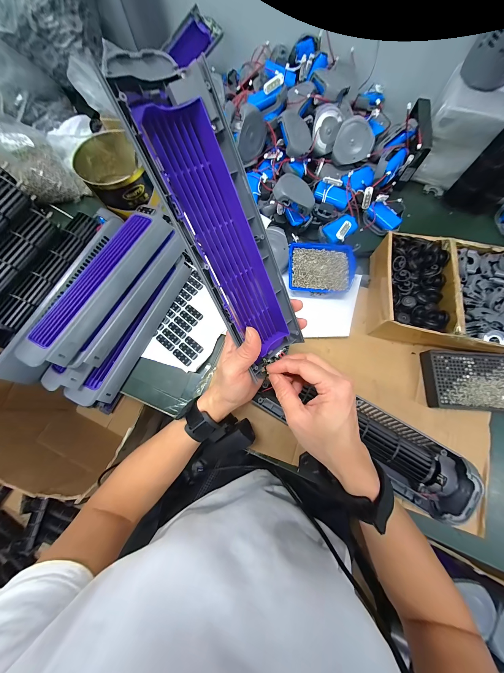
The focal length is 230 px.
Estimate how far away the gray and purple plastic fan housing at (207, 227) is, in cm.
21.6
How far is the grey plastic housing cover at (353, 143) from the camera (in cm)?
45.3
